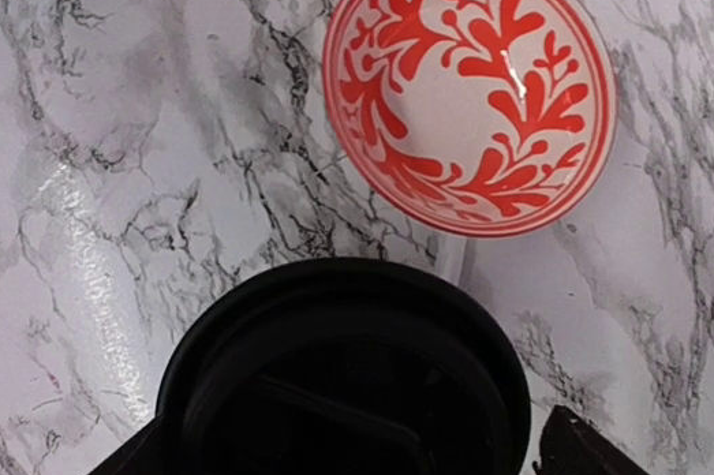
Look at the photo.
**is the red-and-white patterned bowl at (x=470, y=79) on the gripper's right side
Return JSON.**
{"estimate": true}

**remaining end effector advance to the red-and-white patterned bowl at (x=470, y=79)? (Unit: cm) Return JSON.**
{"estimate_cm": 14.8}

